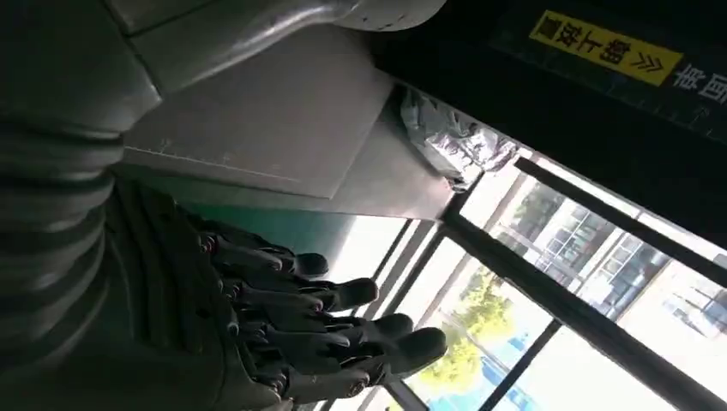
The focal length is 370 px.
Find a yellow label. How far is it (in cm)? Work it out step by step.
Position in the image: (609, 49)
Edges: (536, 25), (671, 70)
Span in pixels = √((671 - 536)² + (70 - 25)²) = 142 px
Actual span ≈ 9.1 cm
Distance from the camera = focal length × actual span / span in pixels = 370 × 9.1 / 142 = 23.7 cm
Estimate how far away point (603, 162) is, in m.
0.240
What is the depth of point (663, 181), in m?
0.223
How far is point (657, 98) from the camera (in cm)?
22.9
